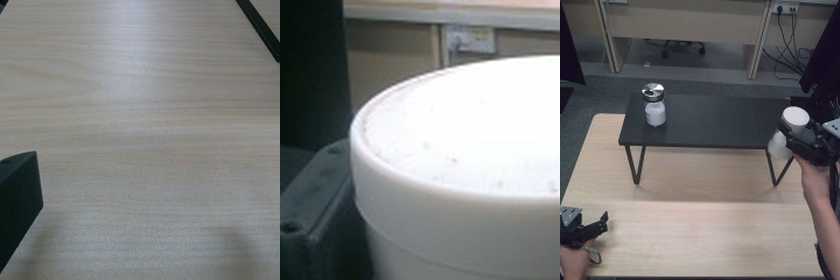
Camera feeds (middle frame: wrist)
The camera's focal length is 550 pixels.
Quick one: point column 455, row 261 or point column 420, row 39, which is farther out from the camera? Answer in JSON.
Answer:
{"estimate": "point column 420, row 39"}
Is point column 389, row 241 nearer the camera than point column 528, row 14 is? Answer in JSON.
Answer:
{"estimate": true}
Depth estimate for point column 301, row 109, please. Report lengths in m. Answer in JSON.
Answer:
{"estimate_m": 1.67}
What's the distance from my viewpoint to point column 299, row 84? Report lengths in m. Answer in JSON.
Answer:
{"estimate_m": 1.64}
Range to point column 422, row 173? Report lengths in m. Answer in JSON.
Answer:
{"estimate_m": 0.06}
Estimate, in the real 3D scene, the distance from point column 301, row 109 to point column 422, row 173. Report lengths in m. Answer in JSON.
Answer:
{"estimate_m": 1.64}
